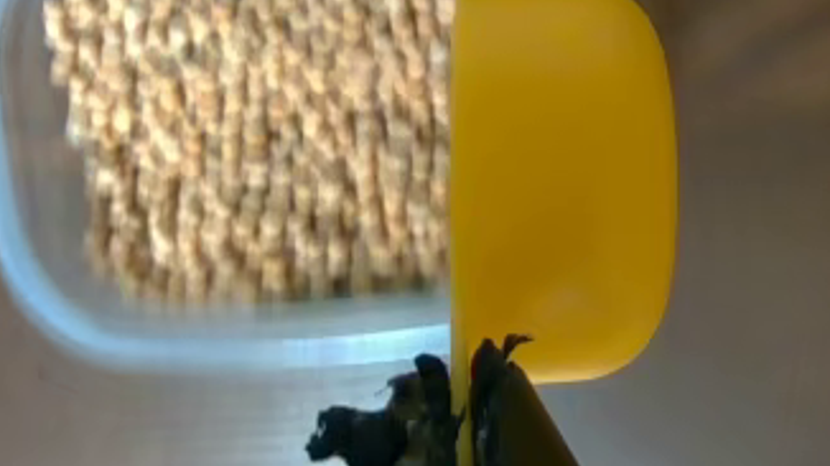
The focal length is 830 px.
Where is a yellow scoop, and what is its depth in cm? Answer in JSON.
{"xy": [561, 90], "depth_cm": 11.1}
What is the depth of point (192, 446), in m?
0.285
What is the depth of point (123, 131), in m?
0.223
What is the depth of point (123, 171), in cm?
22.6
